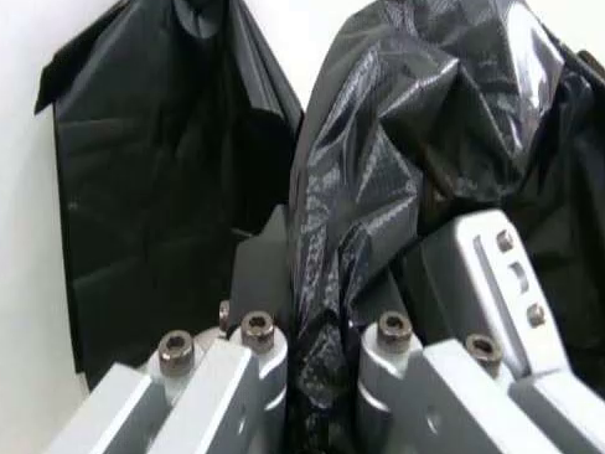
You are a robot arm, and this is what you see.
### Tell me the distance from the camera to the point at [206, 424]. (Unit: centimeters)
6.3

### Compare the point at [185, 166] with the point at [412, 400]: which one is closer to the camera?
point at [412, 400]

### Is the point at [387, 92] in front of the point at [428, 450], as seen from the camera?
nope

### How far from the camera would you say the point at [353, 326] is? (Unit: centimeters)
9.5

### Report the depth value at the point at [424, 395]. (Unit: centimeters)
7.6

